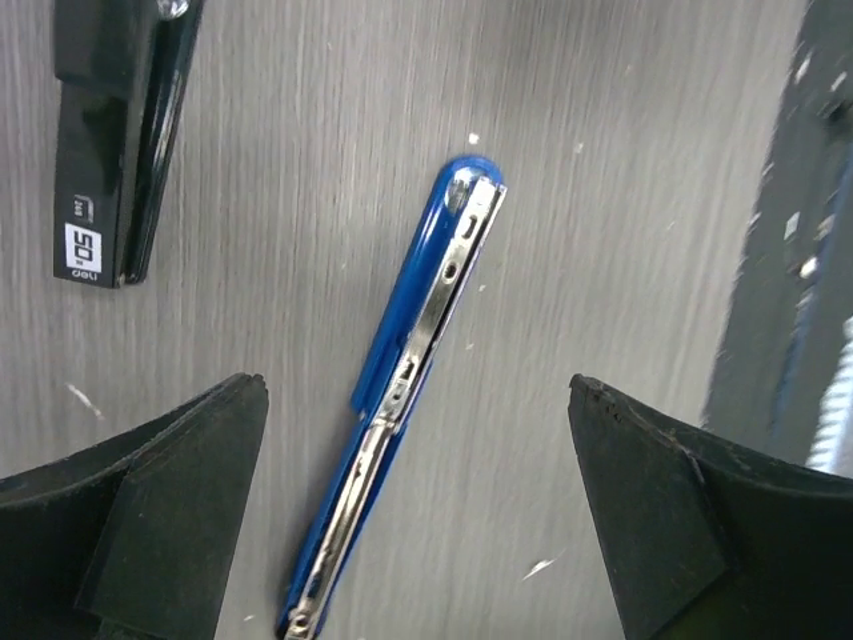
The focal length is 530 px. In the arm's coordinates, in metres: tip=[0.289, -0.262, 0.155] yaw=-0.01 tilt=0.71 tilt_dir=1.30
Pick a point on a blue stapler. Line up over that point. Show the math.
Blue stapler: at (469, 190)
Going straight down, the gripper lands at: (362, 307)
Offset right in the image ≈ 0.052 m
Offset up in the image ≈ 0.062 m
Image right, in the arm's axes = (cos(yaw), sin(yaw)) = (cos(-0.01), sin(-0.01)) = (1.000, -0.010)
Image up, in the arm's axes = (-sin(yaw), cos(yaw)) = (0.010, 1.000)
Move = offset right × image right + offset up × image up = 0.052 × (1.000, -0.010) + 0.062 × (0.010, 1.000) = (0.053, 0.061) m
New position = tip + move = (0.289, -0.262) + (0.053, 0.061) = (0.342, -0.201) m
Distance to move = √(0.053² + 0.061²) = 0.081 m
Lined up before moving (within 0.02 m)? 0.081 ≥ 0.02, so no
